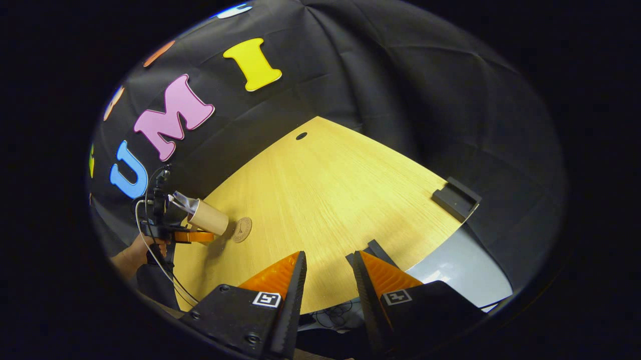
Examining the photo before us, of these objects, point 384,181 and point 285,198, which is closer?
point 384,181

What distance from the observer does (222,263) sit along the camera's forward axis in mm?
340

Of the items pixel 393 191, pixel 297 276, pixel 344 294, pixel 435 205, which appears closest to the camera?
pixel 297 276

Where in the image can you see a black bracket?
(456, 197)

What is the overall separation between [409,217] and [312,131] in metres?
0.567

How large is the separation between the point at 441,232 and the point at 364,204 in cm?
14.8

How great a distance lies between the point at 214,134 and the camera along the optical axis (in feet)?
1.912

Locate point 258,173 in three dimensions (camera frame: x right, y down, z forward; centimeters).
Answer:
(-25.5, -4.9, 60.5)

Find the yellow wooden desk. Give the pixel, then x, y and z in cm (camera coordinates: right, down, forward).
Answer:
(340, 190), at (4.0, 1.4, 33.6)

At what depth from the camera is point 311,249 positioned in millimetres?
263

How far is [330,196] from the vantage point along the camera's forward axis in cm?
33.8

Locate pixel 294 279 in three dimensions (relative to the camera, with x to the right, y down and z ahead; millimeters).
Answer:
(-19, 76, 92)

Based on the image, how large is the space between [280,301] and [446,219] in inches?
9.40

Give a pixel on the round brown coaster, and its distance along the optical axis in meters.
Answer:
[241,229], 0.401 meters

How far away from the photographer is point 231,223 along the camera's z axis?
1.488ft

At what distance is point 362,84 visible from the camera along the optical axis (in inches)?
22.22

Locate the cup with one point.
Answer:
(208, 217)

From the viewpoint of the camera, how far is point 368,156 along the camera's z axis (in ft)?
1.220

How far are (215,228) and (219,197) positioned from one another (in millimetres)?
395

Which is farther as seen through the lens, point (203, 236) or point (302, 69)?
point (302, 69)

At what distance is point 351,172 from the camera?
1.181ft
